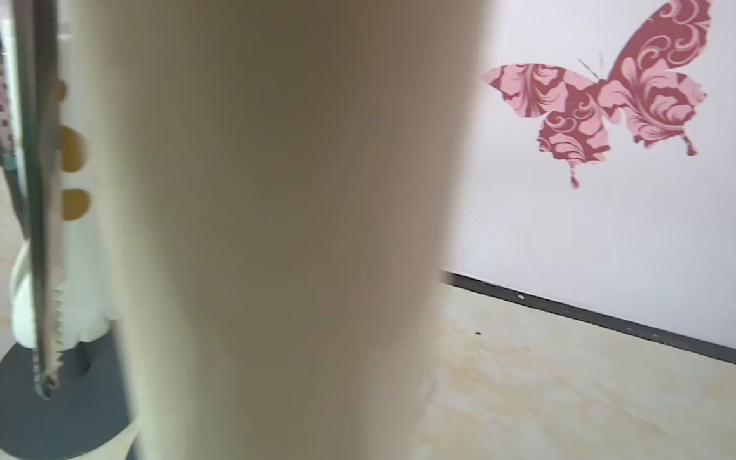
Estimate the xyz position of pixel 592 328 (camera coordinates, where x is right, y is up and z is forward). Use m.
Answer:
(0.208, -0.083, 0.490)

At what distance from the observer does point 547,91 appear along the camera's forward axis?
44.3 centimetres

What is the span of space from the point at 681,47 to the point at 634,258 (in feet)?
0.636

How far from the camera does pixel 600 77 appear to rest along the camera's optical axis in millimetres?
429

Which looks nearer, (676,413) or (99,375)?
(99,375)

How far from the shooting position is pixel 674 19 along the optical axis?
39.8 centimetres

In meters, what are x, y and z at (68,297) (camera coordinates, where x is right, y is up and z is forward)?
(-0.116, -0.026, 0.151)

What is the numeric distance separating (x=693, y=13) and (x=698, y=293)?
25.4 cm

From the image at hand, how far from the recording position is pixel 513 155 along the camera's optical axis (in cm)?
47.9

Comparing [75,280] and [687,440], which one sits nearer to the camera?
[75,280]

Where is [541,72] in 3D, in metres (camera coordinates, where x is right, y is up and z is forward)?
(0.158, 0.141, 0.434)

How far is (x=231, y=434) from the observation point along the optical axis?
0.064m

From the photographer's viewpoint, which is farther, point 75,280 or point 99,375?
point 99,375

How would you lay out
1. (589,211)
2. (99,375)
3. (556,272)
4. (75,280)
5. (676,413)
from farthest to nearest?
(556,272)
(589,211)
(676,413)
(99,375)
(75,280)

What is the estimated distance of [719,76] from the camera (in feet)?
1.370

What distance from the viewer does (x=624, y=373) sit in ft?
1.493

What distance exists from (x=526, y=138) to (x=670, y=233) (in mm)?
156

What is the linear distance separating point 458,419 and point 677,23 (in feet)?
1.148

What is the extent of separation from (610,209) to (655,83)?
119 millimetres

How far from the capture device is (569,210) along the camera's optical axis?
498 millimetres

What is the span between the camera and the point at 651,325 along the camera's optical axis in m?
0.536

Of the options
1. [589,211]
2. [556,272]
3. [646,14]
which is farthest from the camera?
[556,272]

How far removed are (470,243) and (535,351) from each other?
12.3cm
